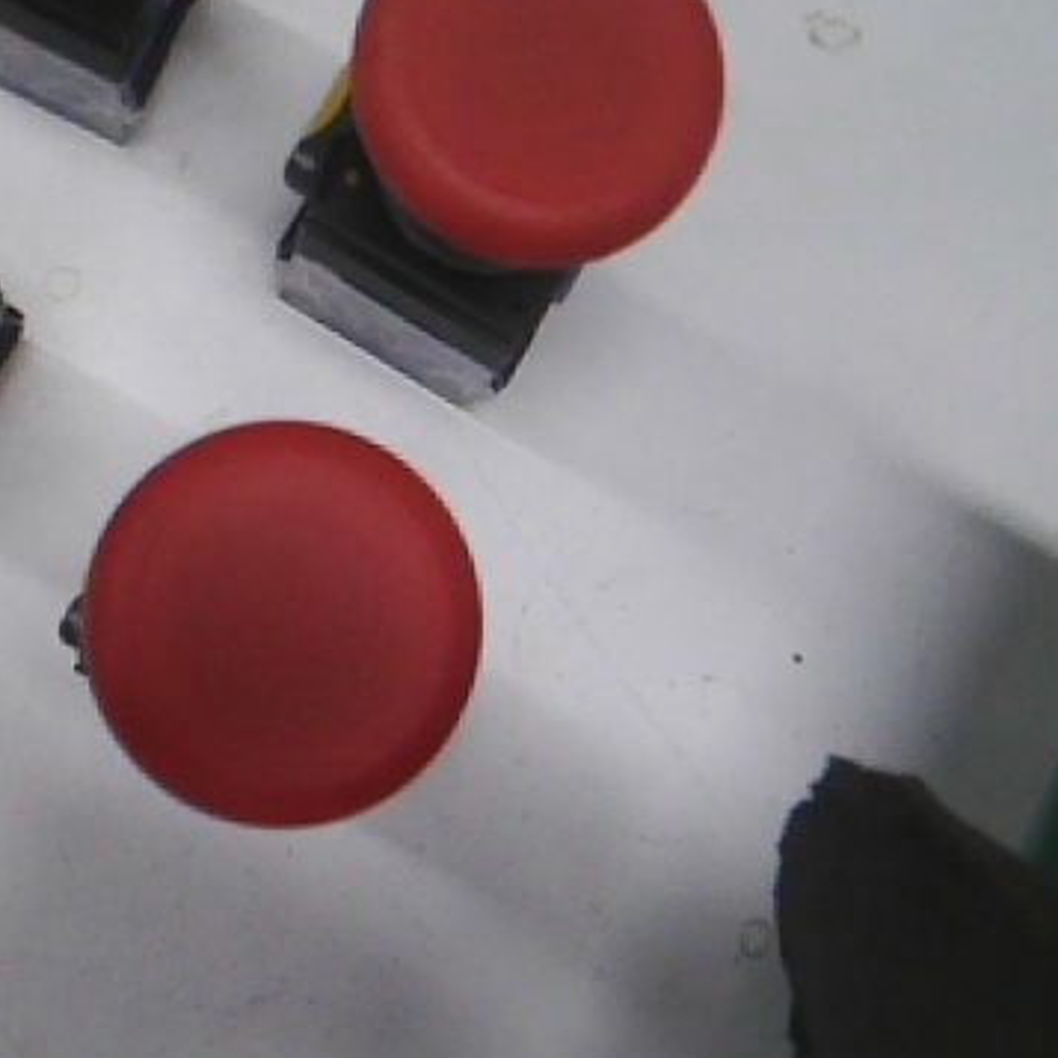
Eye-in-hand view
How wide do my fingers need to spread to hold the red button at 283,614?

3.7cm

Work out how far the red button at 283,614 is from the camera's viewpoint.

13.6cm

